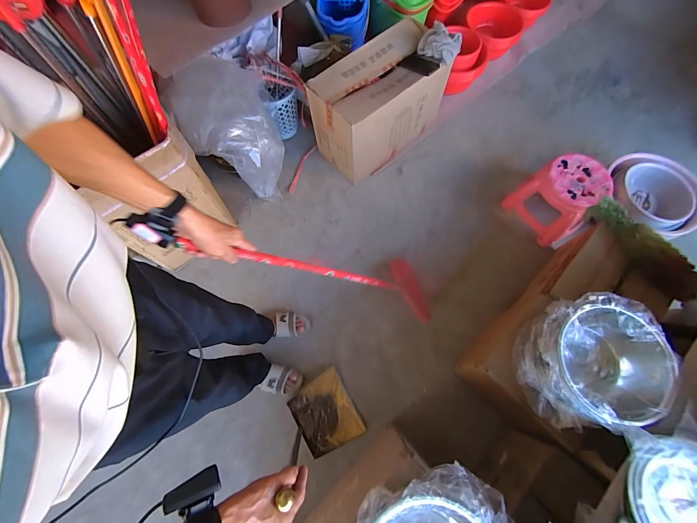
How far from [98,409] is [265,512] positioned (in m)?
0.274

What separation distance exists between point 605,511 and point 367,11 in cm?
212.1

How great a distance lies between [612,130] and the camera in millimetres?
1645

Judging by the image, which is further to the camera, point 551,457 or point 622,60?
point 622,60

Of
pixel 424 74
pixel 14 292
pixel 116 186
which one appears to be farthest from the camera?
pixel 424 74

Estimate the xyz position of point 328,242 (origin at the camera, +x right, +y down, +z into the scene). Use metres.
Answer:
(-0.095, -0.093, 1.436)

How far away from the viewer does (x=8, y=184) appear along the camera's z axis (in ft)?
0.693

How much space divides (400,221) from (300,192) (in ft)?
1.802

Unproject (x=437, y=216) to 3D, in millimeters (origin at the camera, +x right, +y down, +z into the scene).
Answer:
(424, -212, 1423)

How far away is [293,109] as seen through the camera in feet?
4.877

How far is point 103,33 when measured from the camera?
820 millimetres

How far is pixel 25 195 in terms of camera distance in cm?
22.4

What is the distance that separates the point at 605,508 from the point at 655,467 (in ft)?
0.447

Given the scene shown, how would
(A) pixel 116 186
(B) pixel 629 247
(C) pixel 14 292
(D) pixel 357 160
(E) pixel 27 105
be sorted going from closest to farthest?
(C) pixel 14 292, (E) pixel 27 105, (A) pixel 116 186, (B) pixel 629 247, (D) pixel 357 160

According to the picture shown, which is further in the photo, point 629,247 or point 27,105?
point 629,247

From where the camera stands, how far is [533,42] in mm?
1921

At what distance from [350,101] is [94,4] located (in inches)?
30.71

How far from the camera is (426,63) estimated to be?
1245 millimetres

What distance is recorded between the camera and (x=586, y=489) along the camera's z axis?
0.790 metres

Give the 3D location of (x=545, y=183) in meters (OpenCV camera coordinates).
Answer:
(0.827, -0.326, 1.259)

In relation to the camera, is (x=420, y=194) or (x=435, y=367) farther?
(x=420, y=194)

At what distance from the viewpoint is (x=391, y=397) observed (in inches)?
45.94

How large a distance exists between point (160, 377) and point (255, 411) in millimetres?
810
